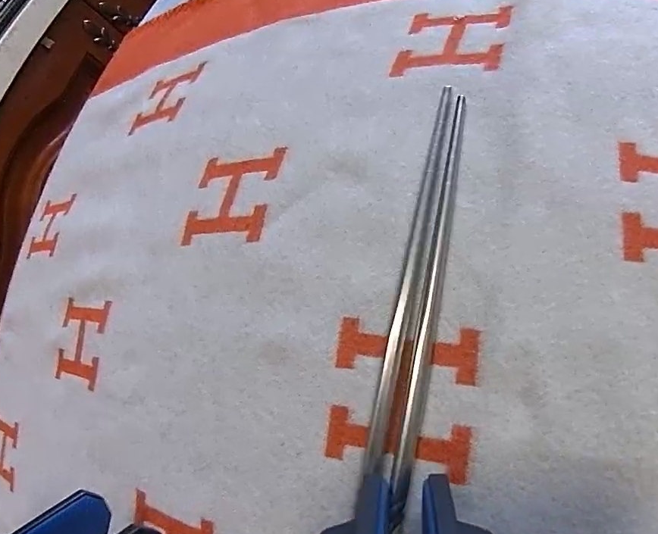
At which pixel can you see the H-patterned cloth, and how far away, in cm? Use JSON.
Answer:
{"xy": [553, 316], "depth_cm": 12.0}

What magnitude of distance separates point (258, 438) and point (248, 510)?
0.083 feet

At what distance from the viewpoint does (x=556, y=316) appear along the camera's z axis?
12.0 centimetres

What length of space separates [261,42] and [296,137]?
91 millimetres

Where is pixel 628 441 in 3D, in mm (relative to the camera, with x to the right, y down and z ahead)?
(79, 43, 98)

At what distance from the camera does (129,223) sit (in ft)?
0.753

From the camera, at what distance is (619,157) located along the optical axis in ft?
0.423

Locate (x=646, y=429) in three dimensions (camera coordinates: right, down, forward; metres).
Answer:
(0.084, 0.040, 0.096)

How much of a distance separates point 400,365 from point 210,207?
0.115 m

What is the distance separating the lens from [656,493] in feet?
0.289

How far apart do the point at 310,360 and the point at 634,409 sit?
101 millimetres

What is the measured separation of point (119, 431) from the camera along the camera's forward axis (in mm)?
181

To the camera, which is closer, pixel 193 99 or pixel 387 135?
pixel 387 135

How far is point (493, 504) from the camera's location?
0.107m

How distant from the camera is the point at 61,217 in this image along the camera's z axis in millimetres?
278

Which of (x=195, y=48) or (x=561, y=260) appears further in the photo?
(x=195, y=48)

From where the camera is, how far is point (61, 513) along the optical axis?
123 millimetres

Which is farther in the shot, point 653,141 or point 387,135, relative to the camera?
point 387,135
